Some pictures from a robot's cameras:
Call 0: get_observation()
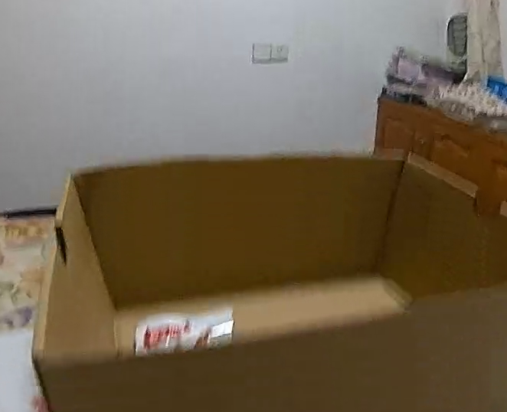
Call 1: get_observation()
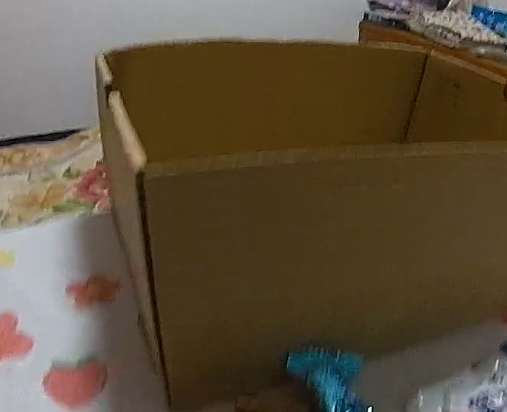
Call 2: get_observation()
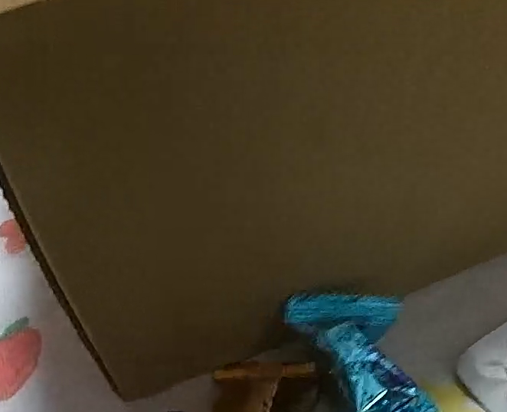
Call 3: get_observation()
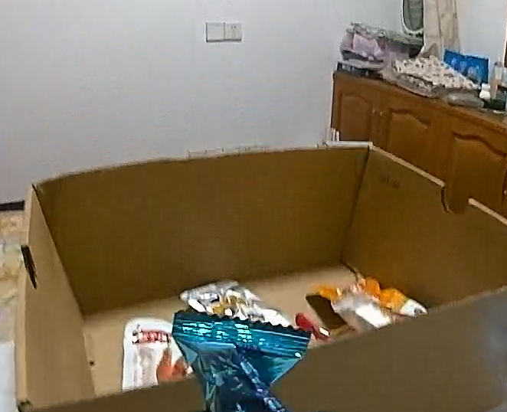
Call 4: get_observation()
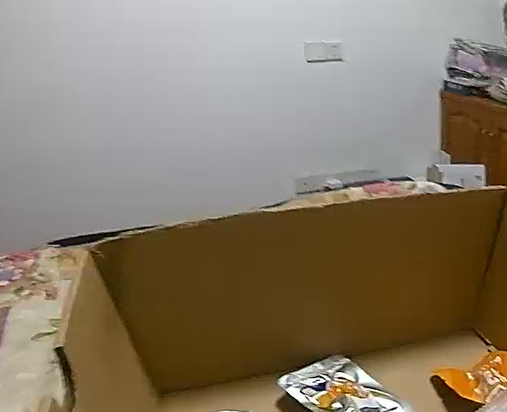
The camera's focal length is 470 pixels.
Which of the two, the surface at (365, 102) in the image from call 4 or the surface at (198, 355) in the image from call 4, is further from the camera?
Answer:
surface at (365, 102) in the image from call 4
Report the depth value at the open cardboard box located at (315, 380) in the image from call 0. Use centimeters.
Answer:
17.6
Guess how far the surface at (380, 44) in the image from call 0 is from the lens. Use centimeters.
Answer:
222.7
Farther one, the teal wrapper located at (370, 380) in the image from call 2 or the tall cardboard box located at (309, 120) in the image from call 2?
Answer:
teal wrapper
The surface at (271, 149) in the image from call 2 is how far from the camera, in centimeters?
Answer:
9.7
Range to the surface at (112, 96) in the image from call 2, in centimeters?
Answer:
7.6
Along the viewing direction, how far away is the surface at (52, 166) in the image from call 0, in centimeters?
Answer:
193.2
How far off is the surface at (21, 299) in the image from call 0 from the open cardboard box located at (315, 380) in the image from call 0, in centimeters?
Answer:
88.7
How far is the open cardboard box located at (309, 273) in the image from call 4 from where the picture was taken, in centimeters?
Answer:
30.8
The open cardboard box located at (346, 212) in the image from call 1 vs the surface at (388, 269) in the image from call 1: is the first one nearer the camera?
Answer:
Yes
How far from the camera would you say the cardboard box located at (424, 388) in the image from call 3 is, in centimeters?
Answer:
22.4
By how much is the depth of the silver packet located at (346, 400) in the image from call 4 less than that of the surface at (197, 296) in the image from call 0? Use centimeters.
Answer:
13.5
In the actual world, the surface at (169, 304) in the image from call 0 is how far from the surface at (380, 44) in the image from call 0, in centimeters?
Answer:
216.2
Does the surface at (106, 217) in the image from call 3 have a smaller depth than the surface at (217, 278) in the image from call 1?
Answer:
No
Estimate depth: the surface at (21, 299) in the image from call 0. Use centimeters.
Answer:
89.1
